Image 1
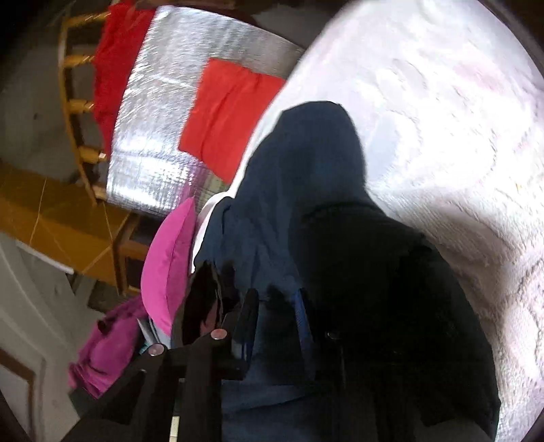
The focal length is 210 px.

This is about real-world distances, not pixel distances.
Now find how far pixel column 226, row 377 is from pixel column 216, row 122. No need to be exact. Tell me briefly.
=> approx 632 mm
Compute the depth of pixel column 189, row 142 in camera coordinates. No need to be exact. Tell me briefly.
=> About 638 mm.
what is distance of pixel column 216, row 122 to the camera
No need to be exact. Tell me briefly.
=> About 533 mm from the camera.
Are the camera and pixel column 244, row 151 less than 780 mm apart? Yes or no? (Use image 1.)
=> yes
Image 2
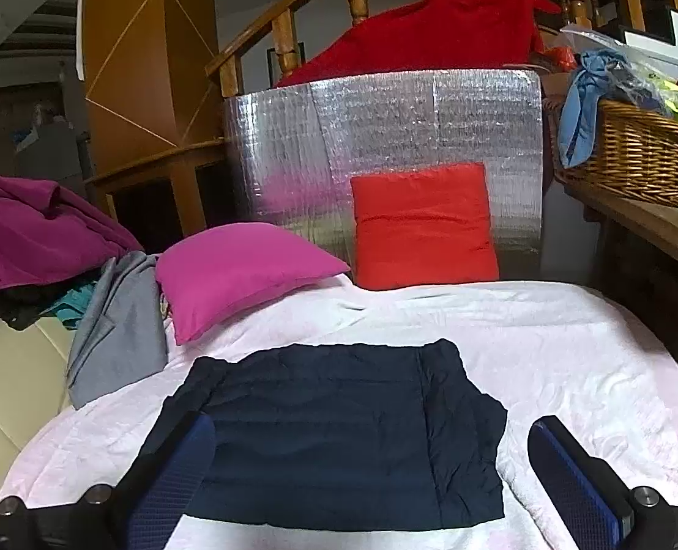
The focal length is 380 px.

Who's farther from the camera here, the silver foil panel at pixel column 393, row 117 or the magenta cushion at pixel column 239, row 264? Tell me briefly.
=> The silver foil panel is farther.
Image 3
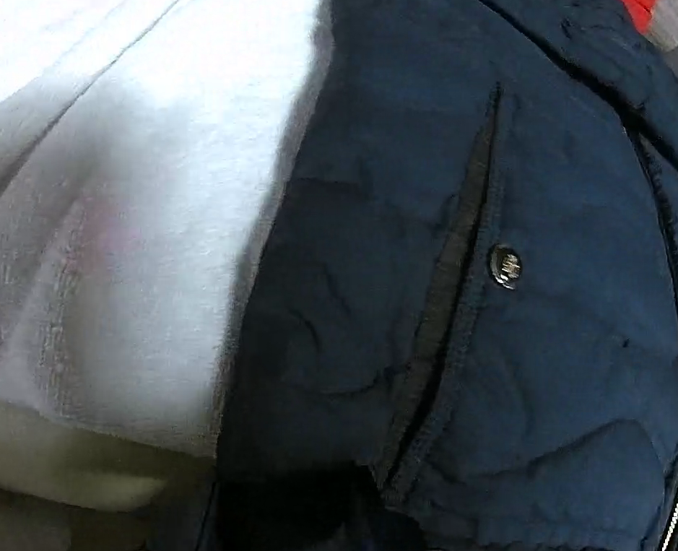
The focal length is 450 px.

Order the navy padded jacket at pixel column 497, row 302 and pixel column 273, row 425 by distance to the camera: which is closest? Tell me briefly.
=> pixel column 273, row 425
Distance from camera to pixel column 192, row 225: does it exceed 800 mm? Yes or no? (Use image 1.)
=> no
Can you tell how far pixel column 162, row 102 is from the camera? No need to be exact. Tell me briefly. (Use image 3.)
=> Its depth is about 124 mm.
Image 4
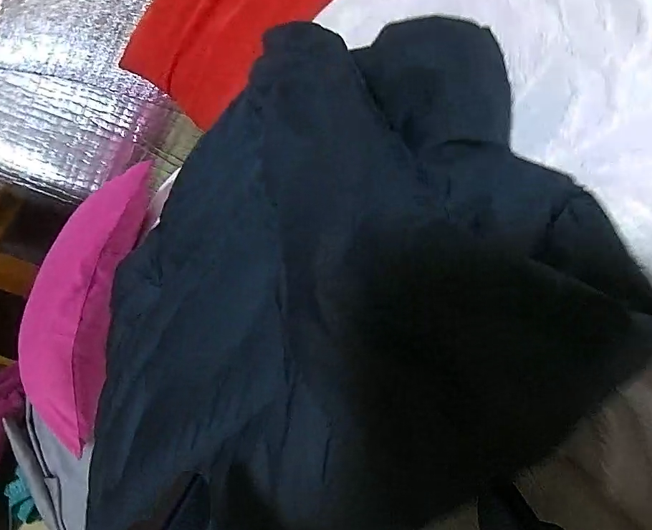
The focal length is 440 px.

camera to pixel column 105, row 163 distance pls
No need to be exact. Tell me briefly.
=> I'd estimate 871 mm.
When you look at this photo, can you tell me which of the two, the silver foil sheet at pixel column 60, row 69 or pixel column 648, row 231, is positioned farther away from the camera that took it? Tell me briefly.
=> The silver foil sheet at pixel column 60, row 69.
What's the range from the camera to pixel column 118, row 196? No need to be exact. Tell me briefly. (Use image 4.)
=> Close to 485 mm.
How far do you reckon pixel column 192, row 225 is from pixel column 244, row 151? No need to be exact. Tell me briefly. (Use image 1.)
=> Looks like 227 mm.
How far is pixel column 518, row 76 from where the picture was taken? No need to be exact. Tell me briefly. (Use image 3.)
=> The depth is 189 mm.
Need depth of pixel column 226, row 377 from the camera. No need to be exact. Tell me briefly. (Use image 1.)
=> About 64 mm from the camera.
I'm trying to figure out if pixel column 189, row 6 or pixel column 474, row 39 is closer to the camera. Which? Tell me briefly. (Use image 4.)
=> Pretty sure it's pixel column 474, row 39.
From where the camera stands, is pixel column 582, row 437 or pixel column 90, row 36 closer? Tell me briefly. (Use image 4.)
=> Going with pixel column 582, row 437.
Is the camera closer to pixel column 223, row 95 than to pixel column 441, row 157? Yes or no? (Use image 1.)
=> no
